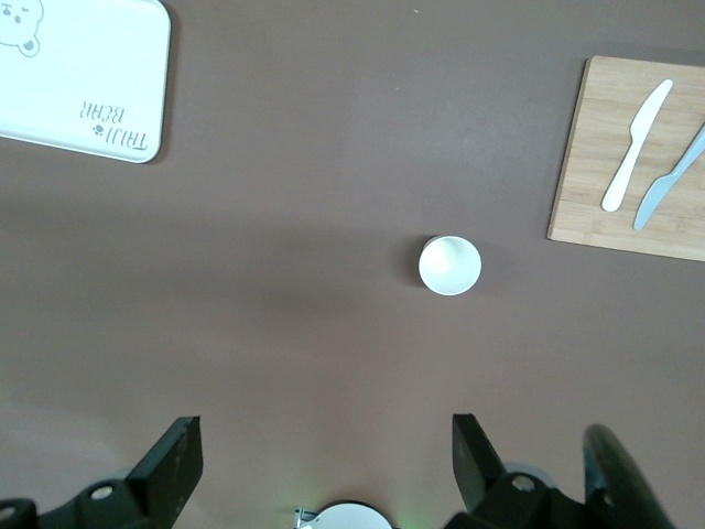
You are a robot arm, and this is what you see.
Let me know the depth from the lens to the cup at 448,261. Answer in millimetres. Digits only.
541
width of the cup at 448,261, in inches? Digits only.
3.0
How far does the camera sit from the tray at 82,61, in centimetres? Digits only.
59.5
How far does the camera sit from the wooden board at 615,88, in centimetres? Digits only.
54.3
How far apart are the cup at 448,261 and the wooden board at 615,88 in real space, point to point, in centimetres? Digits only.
31.0
